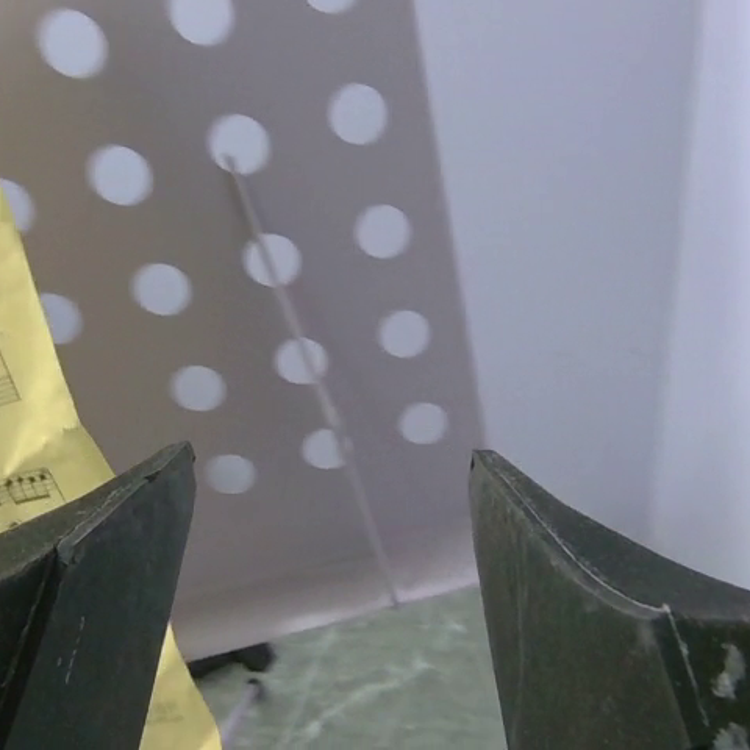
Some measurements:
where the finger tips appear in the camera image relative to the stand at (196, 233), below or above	below
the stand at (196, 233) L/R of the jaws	left
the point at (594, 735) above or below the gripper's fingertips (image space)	below
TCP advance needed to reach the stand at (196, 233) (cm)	11.0
